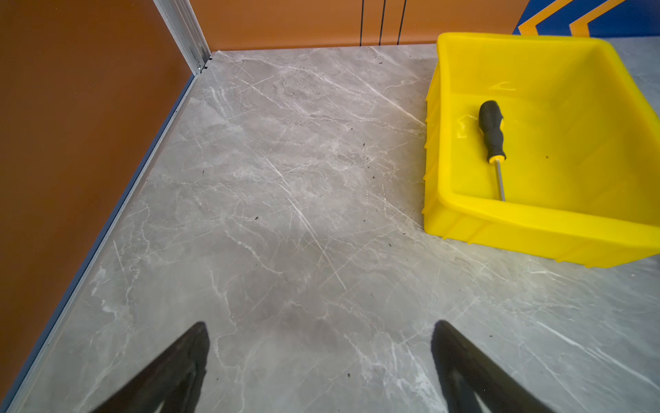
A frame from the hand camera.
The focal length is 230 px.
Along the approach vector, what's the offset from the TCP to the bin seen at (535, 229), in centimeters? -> 7.6 cm
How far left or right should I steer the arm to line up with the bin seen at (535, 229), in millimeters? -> 152 mm to the right
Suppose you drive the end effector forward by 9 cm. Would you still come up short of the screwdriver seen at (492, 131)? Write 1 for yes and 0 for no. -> 1
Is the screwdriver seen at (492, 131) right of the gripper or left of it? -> right
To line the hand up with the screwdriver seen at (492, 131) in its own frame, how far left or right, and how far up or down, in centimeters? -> 20.2 cm to the right, then 3.6 cm up
